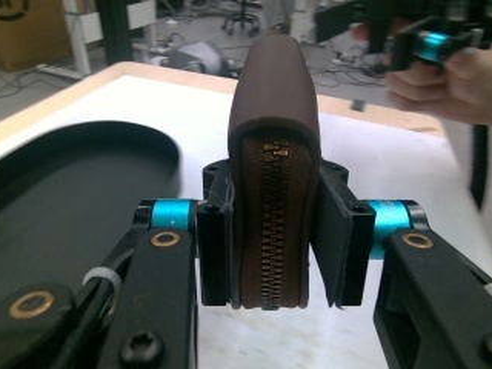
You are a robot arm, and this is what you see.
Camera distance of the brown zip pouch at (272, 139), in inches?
3 inches or so.
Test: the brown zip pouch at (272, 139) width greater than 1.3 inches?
No
